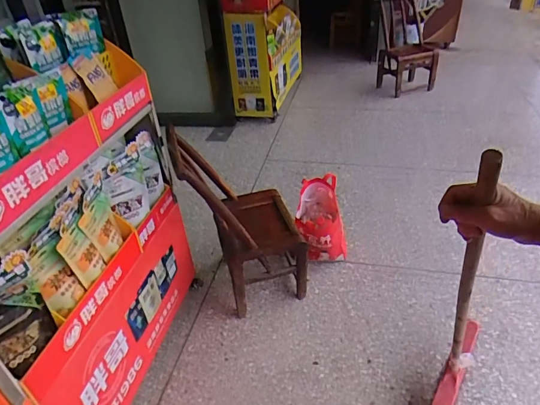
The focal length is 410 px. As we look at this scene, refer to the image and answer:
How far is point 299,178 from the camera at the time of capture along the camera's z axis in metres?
2.428

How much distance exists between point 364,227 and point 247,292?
663 mm

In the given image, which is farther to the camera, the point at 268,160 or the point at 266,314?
the point at 268,160

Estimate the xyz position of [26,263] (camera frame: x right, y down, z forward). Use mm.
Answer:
(-513, 129, 863)

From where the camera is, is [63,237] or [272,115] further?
[272,115]

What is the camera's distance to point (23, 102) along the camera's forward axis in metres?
0.818

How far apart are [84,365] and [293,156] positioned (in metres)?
1.731

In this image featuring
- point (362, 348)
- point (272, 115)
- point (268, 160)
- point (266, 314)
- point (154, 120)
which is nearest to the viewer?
point (154, 120)

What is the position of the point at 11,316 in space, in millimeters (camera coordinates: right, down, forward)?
(-531, 235, 845)

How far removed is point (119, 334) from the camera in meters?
1.183

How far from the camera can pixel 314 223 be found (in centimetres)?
158.8

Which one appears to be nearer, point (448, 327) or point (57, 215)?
point (57, 215)

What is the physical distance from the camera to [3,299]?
811mm

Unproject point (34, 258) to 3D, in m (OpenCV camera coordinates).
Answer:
(-0.535, 0.127, 0.933)

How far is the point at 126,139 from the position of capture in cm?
129.5

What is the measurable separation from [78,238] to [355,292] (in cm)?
106.2

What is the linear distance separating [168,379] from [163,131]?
0.833 meters

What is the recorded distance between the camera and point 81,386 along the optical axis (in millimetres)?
1033

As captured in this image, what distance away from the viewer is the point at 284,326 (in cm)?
152.4

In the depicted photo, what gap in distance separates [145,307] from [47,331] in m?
0.408

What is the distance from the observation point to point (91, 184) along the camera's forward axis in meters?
1.098

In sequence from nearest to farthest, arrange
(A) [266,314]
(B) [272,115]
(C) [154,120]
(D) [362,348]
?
(C) [154,120], (D) [362,348], (A) [266,314], (B) [272,115]

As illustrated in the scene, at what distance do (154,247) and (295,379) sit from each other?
2.104ft
